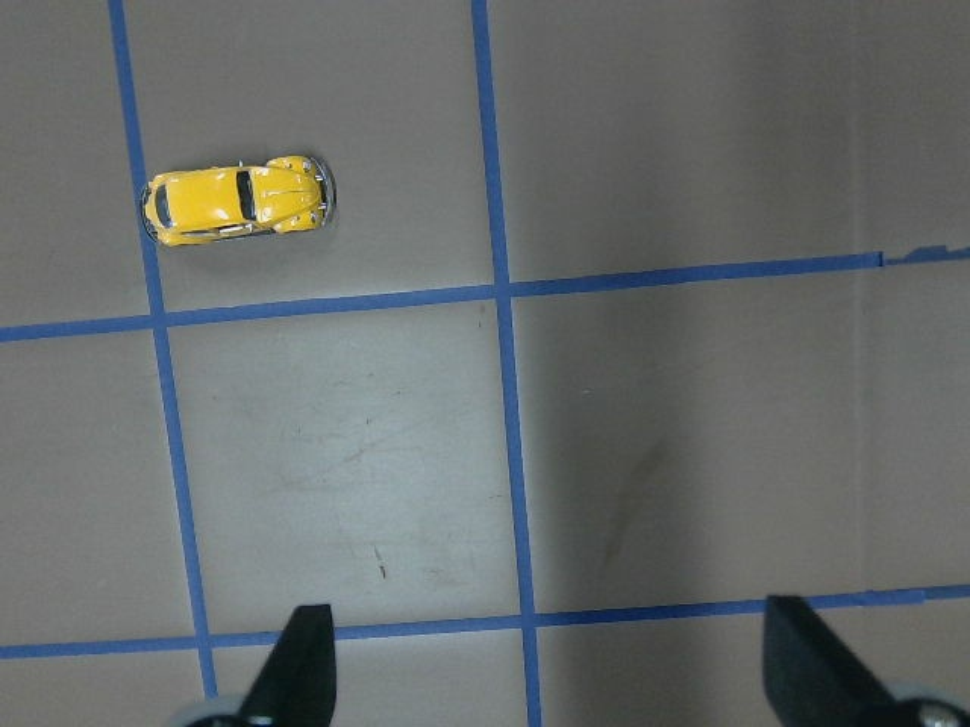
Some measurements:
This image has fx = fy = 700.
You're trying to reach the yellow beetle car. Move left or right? Left.
